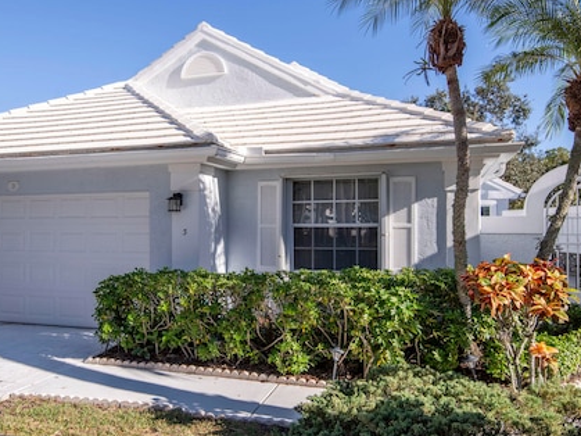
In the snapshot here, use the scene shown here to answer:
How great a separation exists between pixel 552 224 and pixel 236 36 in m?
7.85

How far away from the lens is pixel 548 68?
8.39m

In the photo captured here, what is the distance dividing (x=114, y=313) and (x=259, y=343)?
2273 mm

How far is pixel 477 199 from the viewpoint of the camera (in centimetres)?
911

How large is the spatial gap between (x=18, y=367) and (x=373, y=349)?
502 cm

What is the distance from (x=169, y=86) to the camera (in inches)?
479

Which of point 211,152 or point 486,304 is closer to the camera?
point 486,304

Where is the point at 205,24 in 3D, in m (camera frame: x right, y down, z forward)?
(-2.00, -4.56, 11.89)

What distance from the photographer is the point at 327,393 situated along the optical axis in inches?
174

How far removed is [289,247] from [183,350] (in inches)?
128

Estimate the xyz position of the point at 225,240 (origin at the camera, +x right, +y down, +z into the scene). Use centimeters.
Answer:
(-128, 44, 990)

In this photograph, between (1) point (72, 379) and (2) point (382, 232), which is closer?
(1) point (72, 379)

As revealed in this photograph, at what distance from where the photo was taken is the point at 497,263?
5744 mm

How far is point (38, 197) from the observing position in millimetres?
9779

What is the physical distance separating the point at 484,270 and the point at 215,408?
329 cm

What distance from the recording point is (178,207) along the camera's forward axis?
8.74 m

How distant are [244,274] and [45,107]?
287 inches

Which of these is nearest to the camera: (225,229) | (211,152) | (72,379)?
(72,379)

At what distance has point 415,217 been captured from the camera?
30.4ft

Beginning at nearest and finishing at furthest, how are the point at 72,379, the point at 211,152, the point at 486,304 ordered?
the point at 486,304 → the point at 72,379 → the point at 211,152

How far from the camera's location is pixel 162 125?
934 cm

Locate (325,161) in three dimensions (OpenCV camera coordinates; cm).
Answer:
(61, -101, 930)

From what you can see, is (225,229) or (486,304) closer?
(486,304)
